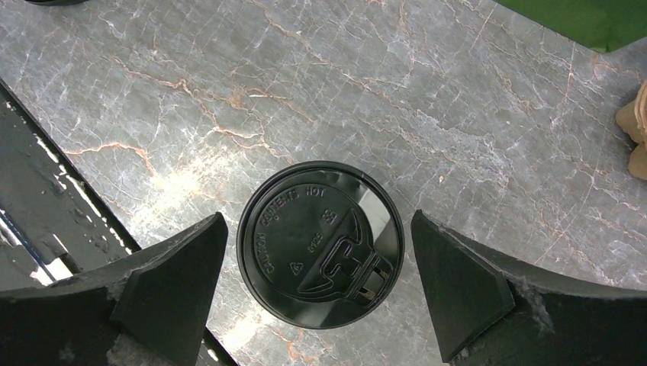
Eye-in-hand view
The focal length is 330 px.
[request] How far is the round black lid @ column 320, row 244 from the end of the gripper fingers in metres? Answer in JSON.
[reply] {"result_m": 0.010}
